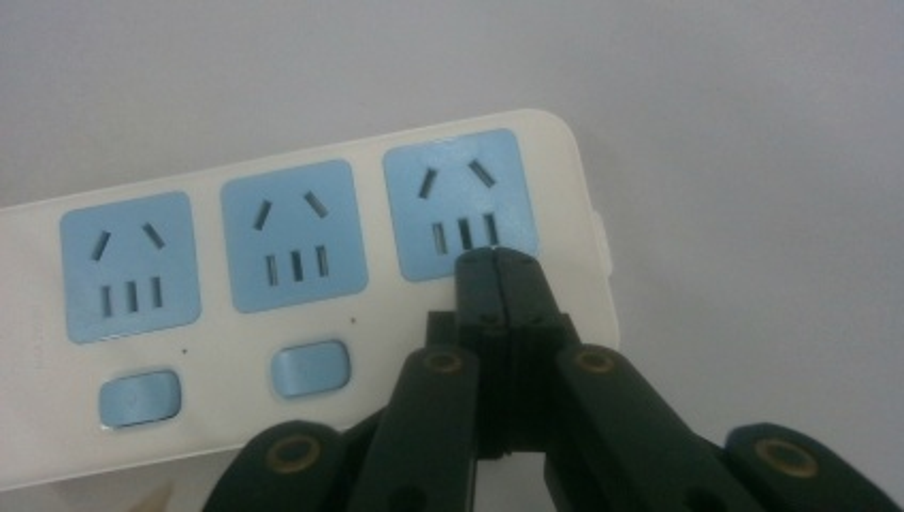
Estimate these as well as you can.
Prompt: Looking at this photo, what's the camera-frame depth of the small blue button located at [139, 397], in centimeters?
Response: It's about 10.9 centimeters away.

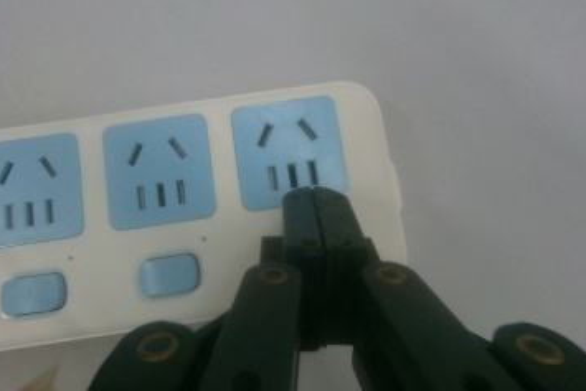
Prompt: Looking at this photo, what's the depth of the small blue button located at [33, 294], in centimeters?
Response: It's about 10.7 centimeters away.

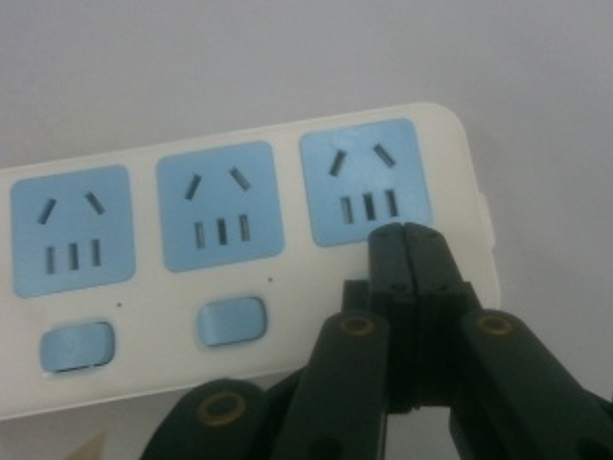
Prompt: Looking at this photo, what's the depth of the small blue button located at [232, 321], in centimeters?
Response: It's about 11.1 centimeters away.

